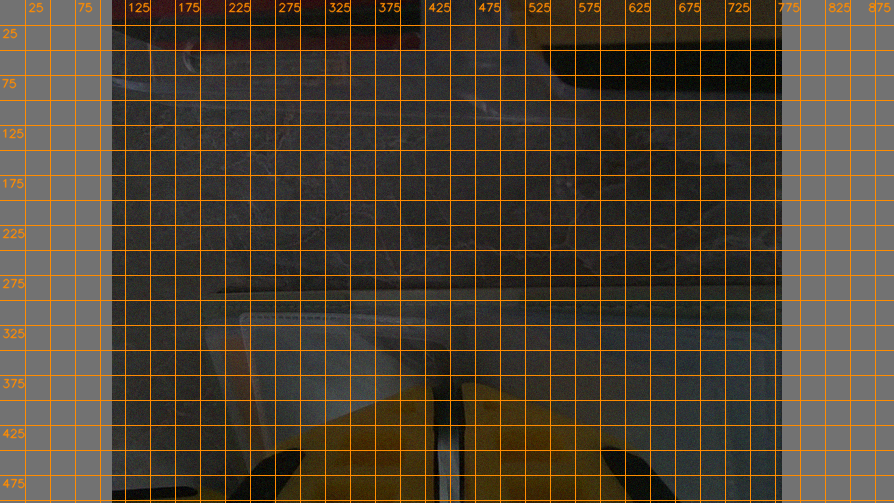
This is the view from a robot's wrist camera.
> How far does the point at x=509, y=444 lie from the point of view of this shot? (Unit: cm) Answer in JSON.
{"value_cm": 7.0}
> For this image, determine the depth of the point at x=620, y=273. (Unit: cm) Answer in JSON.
{"value_cm": 7.5}
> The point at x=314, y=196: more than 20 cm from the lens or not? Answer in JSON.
{"value": false}
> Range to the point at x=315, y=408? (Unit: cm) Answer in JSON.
{"value_cm": 10.8}
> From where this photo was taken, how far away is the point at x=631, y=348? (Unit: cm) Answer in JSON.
{"value_cm": 7.4}
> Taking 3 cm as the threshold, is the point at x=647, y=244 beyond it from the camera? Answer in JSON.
{"value": true}
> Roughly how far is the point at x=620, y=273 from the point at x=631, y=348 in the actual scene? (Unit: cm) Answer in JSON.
{"value_cm": 1.4}
